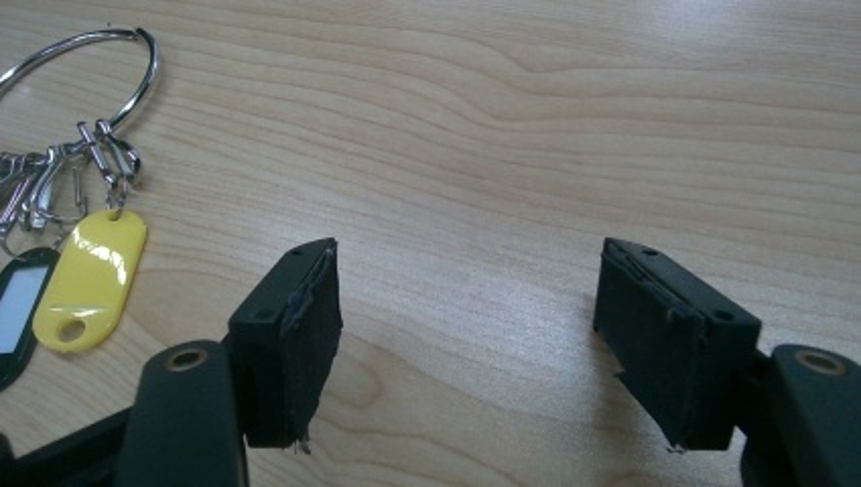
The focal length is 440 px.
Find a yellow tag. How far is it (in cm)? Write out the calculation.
Pixel: (80, 311)
Edges: (63, 349), (122, 211)
Size in pixels = sqrt((122 - 63)**2 + (349 - 211)**2) = 150 px
Real size ~ 4.7 cm
Distance from the camera = focal length * real size / size in pixels = 440 * 4.7 / 150 = 13.8 cm
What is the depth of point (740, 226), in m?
0.117
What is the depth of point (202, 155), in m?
0.163
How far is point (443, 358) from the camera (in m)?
0.113
